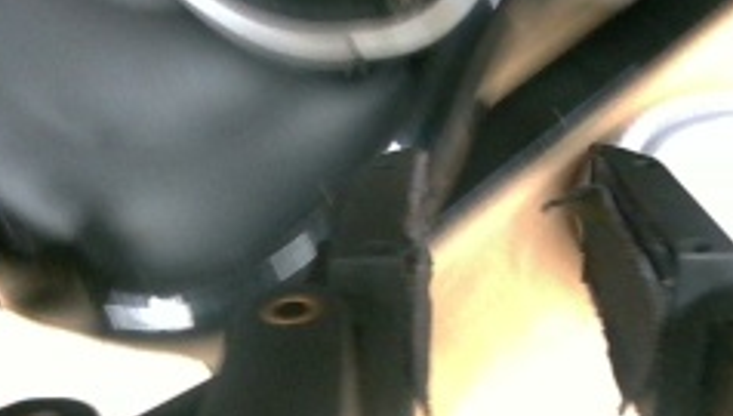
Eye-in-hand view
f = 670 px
Input: At what distance from the camera does the surface at (349, 87) appear in millimetres?
Output: 154mm
Input: At what distance from the camera does the surface at (44, 340) appear in millimetres?
Output: 251mm
Input: At what distance from the camera does the surface at (454, 371) appear in millimetres?
Output: 228mm
Input: At what distance from the camera does the surface at (528, 294) appear in millimetres?
Output: 233mm
Input: At what distance from the camera does the surface at (565, 226) appear in millimetres?
Output: 239mm
Input: At what distance from the camera does the surface at (562, 143) appear in millimetres?
Output: 243mm
Input: Measure how far the surface at (454, 371) and the surface at (528, 294) are from each other. Report lengths in millimetres.
Output: 38mm
